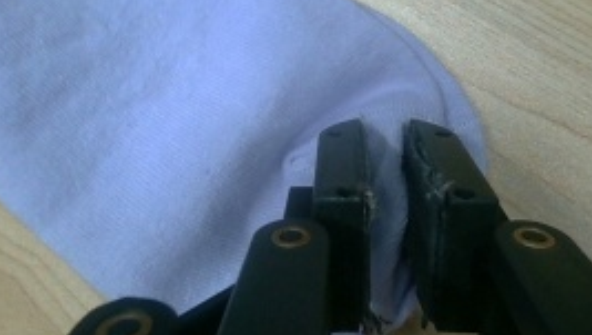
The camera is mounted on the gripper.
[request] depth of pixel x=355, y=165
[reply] 8.2cm or so.
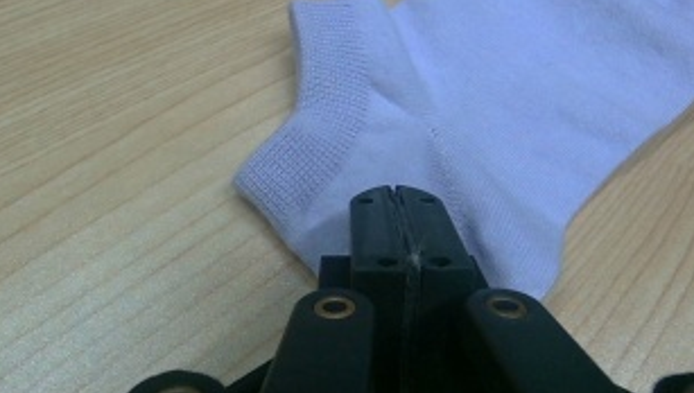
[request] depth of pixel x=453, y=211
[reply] 10.2cm or so.
